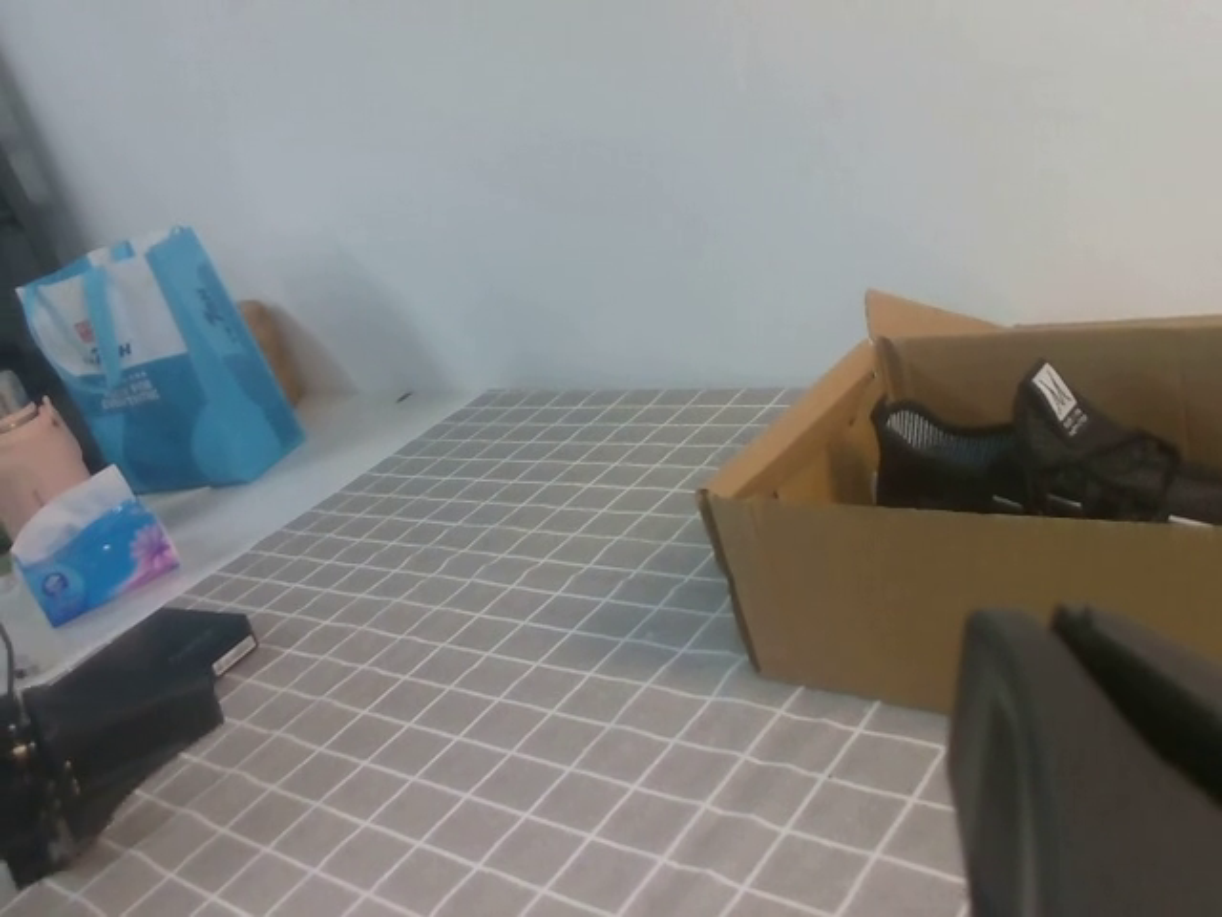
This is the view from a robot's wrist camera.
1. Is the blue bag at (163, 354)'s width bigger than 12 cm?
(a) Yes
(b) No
a
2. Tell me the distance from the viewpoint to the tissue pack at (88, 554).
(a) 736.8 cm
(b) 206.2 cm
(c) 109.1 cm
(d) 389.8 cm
c
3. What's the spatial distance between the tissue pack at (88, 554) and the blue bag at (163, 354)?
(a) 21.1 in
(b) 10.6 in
b
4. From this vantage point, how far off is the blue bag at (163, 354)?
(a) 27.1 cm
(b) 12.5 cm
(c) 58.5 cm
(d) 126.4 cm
d
